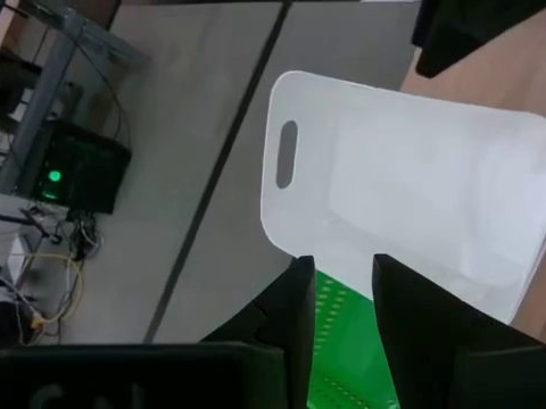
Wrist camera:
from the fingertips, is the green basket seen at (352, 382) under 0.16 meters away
no
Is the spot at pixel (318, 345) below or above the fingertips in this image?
below
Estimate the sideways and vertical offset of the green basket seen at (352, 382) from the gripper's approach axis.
right 0.033 meters, down 0.232 meters
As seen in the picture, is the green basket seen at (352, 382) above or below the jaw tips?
below
